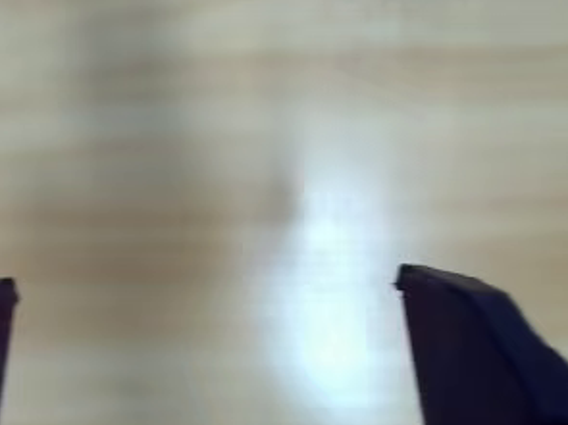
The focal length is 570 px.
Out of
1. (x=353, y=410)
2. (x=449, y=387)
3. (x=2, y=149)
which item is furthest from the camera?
(x=353, y=410)

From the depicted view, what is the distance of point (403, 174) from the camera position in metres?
0.24

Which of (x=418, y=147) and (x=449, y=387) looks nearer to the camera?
(x=449, y=387)

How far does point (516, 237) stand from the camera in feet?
0.82

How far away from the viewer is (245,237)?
241mm

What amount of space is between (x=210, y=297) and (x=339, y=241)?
0.06 m

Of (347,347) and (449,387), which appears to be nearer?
(449,387)

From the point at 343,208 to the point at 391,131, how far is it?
34 mm

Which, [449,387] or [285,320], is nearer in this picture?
[449,387]

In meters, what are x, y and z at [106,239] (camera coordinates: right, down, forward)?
(-0.075, 0.011, 0.237)

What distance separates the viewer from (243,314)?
24.4cm

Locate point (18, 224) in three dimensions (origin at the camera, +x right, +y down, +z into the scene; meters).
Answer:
(-0.112, 0.004, 0.233)

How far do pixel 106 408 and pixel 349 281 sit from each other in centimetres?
12.3

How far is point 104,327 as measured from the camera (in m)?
0.24

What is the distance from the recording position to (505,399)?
8.3 cm

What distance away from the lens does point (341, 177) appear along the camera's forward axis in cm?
24.2

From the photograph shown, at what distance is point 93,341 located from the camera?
24.0 cm

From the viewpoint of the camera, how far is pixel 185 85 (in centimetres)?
23.4

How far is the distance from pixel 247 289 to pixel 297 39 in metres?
0.10

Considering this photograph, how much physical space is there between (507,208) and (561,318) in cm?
5.3

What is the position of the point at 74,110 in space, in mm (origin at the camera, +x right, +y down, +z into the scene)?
(-84, -41, 231)

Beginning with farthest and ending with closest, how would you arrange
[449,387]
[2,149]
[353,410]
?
[353,410], [2,149], [449,387]

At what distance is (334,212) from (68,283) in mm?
117
